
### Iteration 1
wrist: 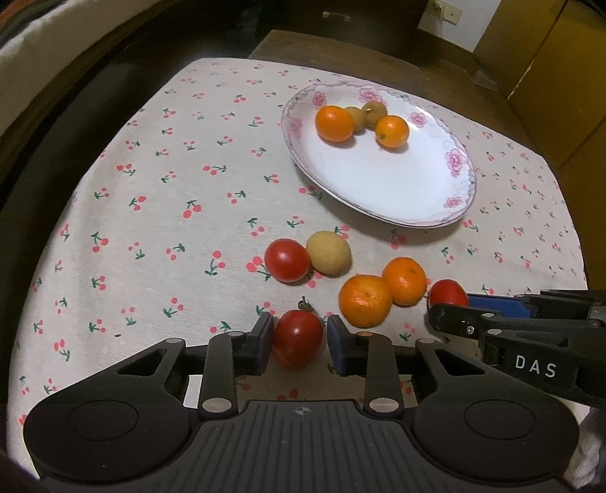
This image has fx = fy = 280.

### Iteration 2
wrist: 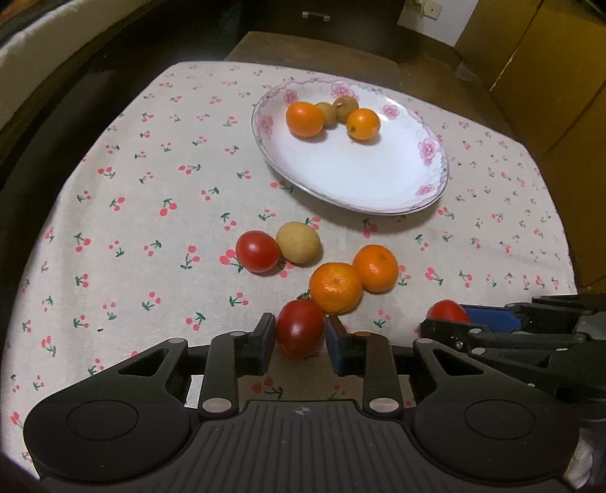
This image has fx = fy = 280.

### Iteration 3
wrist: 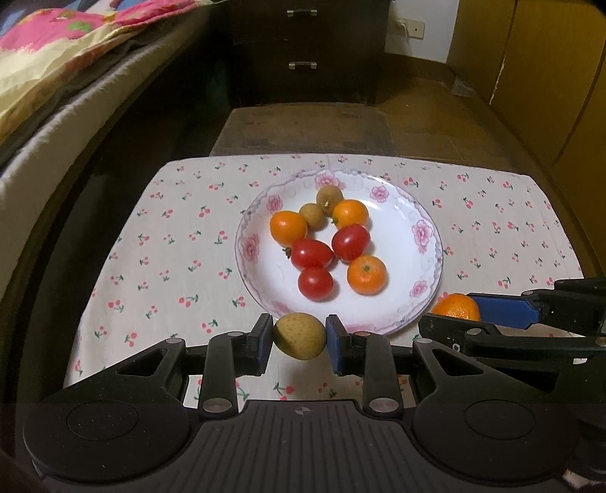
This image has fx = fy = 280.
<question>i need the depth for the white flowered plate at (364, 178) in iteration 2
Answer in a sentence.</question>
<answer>The distance between the lens and the white flowered plate at (364, 178) in iteration 2 is 9.6 in.</answer>
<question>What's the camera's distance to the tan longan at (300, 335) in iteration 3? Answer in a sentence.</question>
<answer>The distance from the camera to the tan longan at (300, 335) in iteration 3 is 5.7 in.</answer>
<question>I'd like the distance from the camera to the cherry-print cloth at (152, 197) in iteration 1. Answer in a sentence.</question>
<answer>The camera sees the cherry-print cloth at (152, 197) in iteration 1 at a depth of 7.8 in.</answer>
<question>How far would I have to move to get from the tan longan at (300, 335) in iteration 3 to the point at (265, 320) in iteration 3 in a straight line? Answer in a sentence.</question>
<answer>The direct distance between the tan longan at (300, 335) in iteration 3 and the point at (265, 320) in iteration 3 works out to 0.8 in.</answer>
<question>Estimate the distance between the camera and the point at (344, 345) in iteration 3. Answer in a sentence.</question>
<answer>Relative to the camera, the point at (344, 345) in iteration 3 sits at a depth of 4.3 in.</answer>
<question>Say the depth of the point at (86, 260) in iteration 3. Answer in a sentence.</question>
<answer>The photo places the point at (86, 260) in iteration 3 at a depth of 10.5 in.</answer>
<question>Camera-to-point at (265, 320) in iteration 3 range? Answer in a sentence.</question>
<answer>The range from the camera to the point at (265, 320) in iteration 3 is 5.6 in.</answer>
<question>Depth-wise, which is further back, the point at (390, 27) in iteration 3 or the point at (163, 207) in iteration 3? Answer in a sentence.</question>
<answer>Of the point at (390, 27) in iteration 3 and the point at (163, 207) in iteration 3, the more remote from the camera is the point at (390, 27) in iteration 3.</answer>
